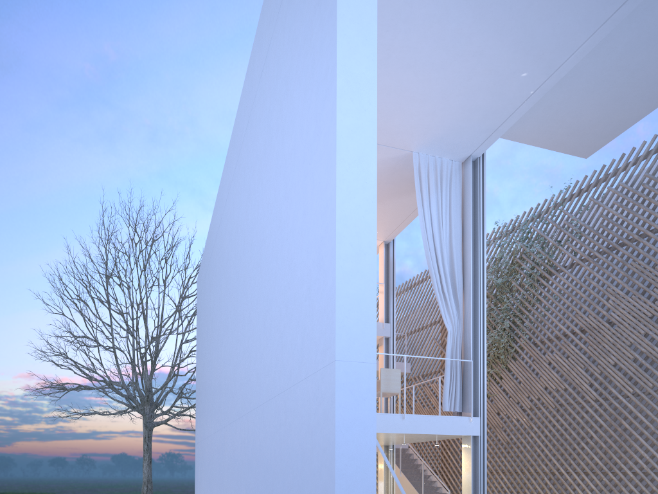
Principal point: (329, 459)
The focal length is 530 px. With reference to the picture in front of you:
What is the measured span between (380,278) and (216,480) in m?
3.20

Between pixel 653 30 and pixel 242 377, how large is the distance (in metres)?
3.85

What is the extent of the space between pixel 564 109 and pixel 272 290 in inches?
123

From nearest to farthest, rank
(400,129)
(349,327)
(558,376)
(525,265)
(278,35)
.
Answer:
(349,327)
(278,35)
(400,129)
(558,376)
(525,265)

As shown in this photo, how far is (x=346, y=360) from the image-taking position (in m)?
2.28

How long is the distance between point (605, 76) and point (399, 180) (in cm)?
181

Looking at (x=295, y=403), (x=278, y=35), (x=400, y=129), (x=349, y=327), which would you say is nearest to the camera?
(x=349, y=327)

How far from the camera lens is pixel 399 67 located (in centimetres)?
371

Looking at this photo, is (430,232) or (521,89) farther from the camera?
(430,232)

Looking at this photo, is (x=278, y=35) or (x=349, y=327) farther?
(x=278, y=35)

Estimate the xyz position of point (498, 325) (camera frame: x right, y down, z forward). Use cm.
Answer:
(218, -172, 680)

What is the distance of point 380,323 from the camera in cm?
644

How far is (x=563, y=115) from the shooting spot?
14.8 feet

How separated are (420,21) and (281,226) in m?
1.58

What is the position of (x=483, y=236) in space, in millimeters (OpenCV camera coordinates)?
(1391, -2008, 4757)

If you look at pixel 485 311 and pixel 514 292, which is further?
pixel 514 292

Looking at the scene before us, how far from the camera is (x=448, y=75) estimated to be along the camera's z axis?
12.4 feet

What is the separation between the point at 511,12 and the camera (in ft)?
10.7

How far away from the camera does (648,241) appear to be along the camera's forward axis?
5147 millimetres

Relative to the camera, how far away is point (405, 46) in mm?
3518

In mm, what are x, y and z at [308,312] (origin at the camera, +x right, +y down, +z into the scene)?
(-106, -746, 2675)

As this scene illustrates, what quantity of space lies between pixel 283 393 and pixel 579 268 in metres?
4.42

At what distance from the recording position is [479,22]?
3.33 metres
